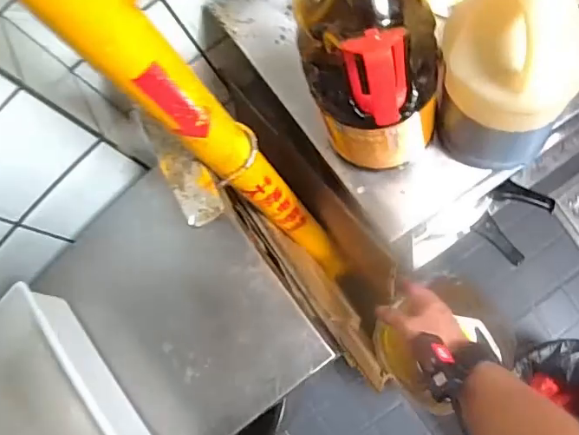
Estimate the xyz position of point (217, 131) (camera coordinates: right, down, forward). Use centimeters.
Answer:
(-6.6, -7.8, 47.4)

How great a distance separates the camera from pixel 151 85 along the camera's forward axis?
0.361 meters

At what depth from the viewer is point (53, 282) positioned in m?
0.648

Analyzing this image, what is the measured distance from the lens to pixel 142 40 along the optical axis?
1.105 feet

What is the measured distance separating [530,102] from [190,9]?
0.457 m

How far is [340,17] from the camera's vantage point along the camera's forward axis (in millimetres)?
340

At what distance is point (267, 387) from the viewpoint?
0.532 meters

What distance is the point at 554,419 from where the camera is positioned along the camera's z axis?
38.3 cm

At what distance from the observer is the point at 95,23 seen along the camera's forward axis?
297 mm

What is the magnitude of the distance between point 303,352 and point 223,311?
0.098 meters

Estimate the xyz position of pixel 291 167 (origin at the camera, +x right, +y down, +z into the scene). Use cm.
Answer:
(0.1, -8.4, 88.7)

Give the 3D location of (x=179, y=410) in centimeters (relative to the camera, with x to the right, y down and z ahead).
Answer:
(-12.7, 20.3, 54.8)

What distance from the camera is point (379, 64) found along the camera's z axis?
356mm

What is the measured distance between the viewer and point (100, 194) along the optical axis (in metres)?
0.630
